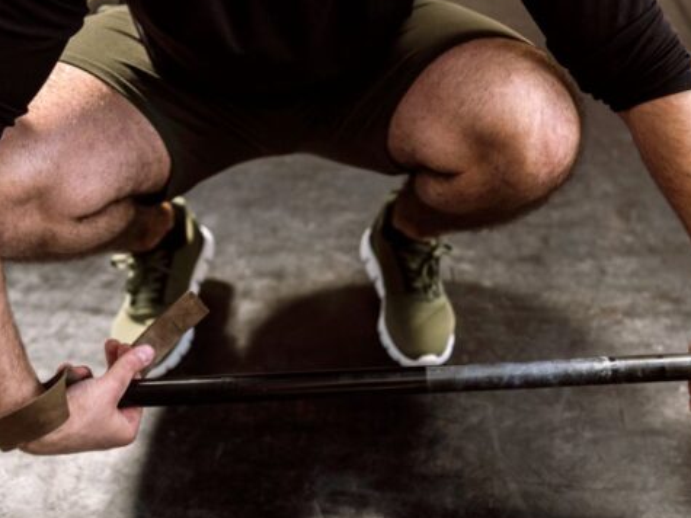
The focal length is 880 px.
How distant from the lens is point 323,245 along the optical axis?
163 cm

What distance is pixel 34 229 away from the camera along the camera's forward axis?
3.52 ft

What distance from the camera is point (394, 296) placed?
1.38 m

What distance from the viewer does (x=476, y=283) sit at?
1509 millimetres

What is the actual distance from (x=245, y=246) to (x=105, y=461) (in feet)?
1.84

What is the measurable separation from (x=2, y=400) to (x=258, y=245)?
2.65ft

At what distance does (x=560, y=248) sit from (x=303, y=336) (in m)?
0.52

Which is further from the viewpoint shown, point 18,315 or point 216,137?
point 18,315

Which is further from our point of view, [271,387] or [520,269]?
[520,269]

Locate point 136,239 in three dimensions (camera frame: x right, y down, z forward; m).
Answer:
(-0.31, -0.03, 1.31)

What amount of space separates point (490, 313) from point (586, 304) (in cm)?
16

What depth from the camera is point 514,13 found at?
2778 mm

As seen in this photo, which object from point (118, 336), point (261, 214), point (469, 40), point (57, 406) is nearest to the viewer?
point (57, 406)

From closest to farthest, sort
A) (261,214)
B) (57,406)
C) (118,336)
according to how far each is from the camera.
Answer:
(57,406) → (118,336) → (261,214)

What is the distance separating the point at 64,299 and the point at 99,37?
1.57 ft

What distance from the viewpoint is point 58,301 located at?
147 cm

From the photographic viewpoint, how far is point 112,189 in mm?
1108

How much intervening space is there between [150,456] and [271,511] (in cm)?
19

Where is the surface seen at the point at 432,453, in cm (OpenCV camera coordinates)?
(12, 26, 117)

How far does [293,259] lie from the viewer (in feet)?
5.22

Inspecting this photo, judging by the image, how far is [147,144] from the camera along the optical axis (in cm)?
114

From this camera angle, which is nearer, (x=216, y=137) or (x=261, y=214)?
(x=216, y=137)

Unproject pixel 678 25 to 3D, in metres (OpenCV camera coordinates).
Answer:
(1.03, -0.72, 2.67)
